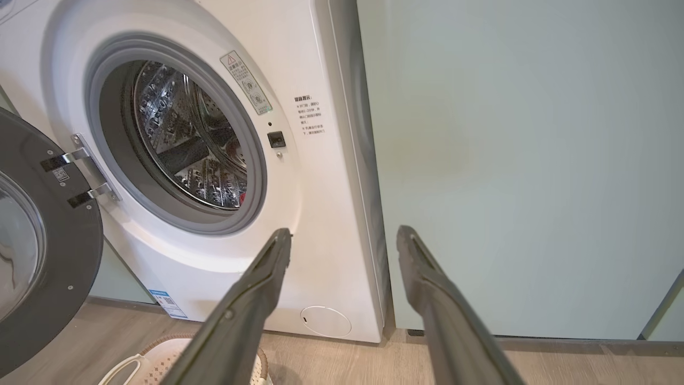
How far are the spot at x=63, y=245 and the spot at x=268, y=355 from each other? In cm, please. 46.0 centimeters
How much distance separates the camera from the spot at x=499, y=263? In cm, please. 38.8 centimeters
What's the z-distance of the spot at x=158, y=182 from the camera? In cm, please. 53.8 centimeters
Compute the depth of the spot at x=63, y=245 in camera coordinates. In cm, please. 44.3 centimeters
distance camera the spot at x=268, y=355
In cm, please. 60.3 centimeters
